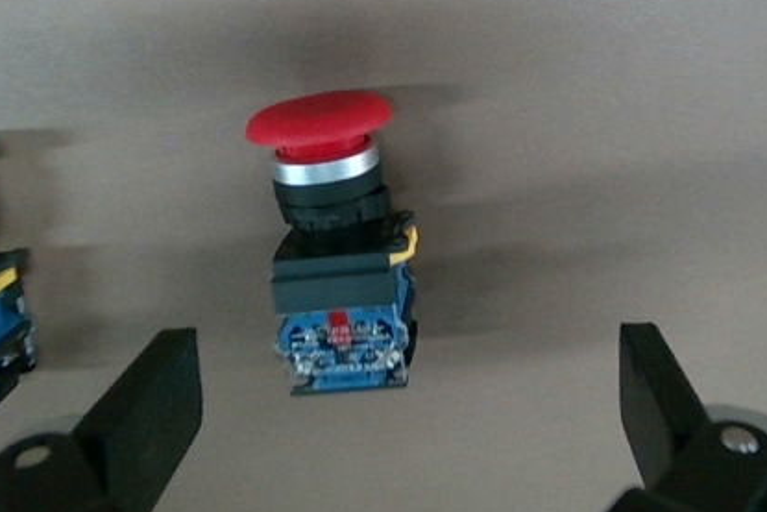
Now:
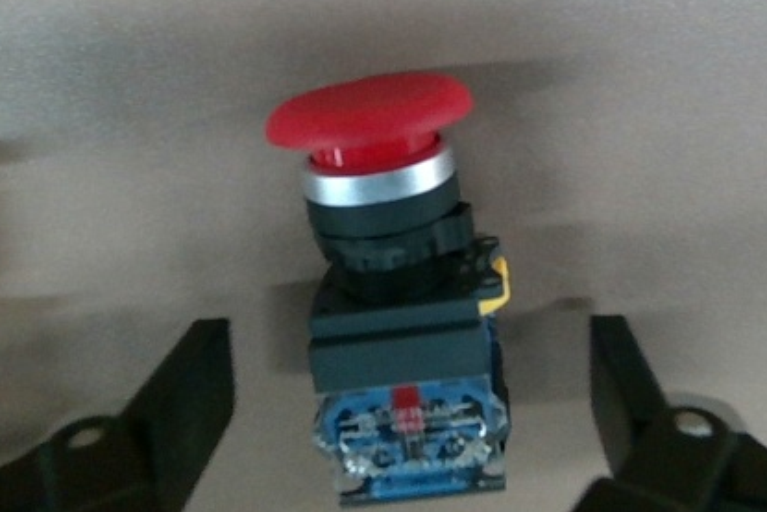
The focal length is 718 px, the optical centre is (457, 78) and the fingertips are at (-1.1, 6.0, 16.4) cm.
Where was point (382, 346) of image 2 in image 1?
[321, 282]
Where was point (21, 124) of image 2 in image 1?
[69, 119]
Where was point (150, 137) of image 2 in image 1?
[164, 131]
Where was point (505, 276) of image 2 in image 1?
[413, 237]
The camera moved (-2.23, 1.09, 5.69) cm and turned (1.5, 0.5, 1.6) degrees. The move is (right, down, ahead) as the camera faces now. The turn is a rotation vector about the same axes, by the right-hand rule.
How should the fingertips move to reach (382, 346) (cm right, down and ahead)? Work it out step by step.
In image 1: (321, 282)
Lens distortion: small
Without the rotation = (321, 282) rotated by (-1.5, -0.5, -1.6) degrees = (319, 307)
Shift in x = 319 − 382 = -63 px
Pixels from centre = 319 − 457 = -138 px
Depth = (focal length × move right − pixels from centre × move ahead) / shift = (718 × (-2.23) − (-138) × 5.69) / (-63) = (-1601.14 − (-785.22)) / (-63) = -815.92 / (-63) = 13.0 cm
Right of the camera = (x − centre x) × depth / focal length = (382 − 457) × 13.0 / 718 = -1.4 cm
Down from the camera = (y − centre y) × depth / focal length = (346 − 78) × 13.0 / 718 = 4.9 cm
Offset = (right, down, depth) − fingertips = (-1.4, 4.9, 13.0) − (-1.1, 6.0, 16.4) = (-0.3, -1.1, -3.4) cm
Between the fingers? maybe
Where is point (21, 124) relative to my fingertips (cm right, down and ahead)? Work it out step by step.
In image 1: (69, 119)
Lens distortion: small
Without the rotation = (69, 119) rotated by (-1.5, -0.5, -1.6) degrees = (62, 149)
Shift in x = 62 − 21 = 41 px
Pixels from centre = 62 − 457 = -395 px
Depth = (focal length × move right − pixels from centre × move ahead) / shift = (718 × (-2.23) − (-395) × 5.69) / 41 = (-1601.14 − (-2247.55)) / 41 = 646.41 / 41 = 15.8 cm
Right of the camera = (x − centre x) × depth / focal length = (21 − 457) × 15.8 / 718 = -9.6 cm
Down from the camera = (y − centre y) × depth / focal length = (124 − 78) × 15.8 / 718 = 1.0 cm
Offset = (right, down, depth) − fingertips = (-9.6, 1.0, 15.8) − (-1.1, 6.0, 16.4) = (-8.5, -5.0, -0.6) cm
Between the fingers? no
